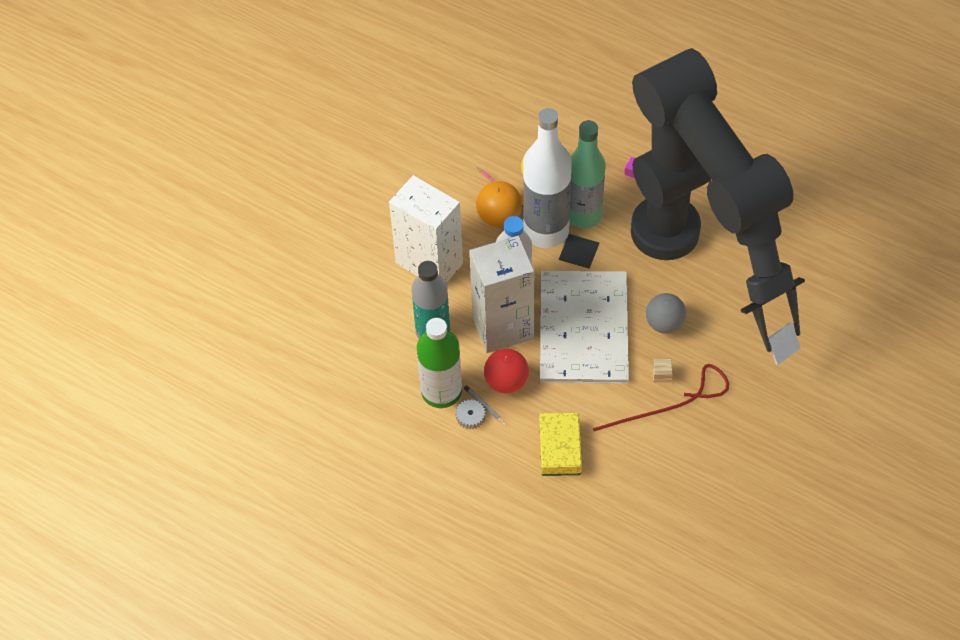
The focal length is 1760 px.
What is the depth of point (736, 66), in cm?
309.9
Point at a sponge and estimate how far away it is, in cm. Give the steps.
Position in the image: (560, 444)
Edge pixels: (559, 413), (561, 475)
Apparent span = √((561 - 559)² + (475 - 413)²) = 62 px
True span ≈ 9.8 cm
Depth = focal length × true span / apparent span = 1760 × 9.8 / 62 = 278.2 cm
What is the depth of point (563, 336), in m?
2.799
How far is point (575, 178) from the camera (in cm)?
281.7
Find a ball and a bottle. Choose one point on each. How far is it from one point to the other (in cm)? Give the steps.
Ball: pixel (666, 313), depth ≈ 276.2 cm
Bottle: pixel (439, 365), depth ≈ 263.7 cm
Gap across the image ≈ 36.2 cm
Depth gap = 276.2 - 263.7 = 12.5 cm
Distance = √(gap across the image² + depth gap²) = √(36.2² + 12.5²) = 38.3 cm
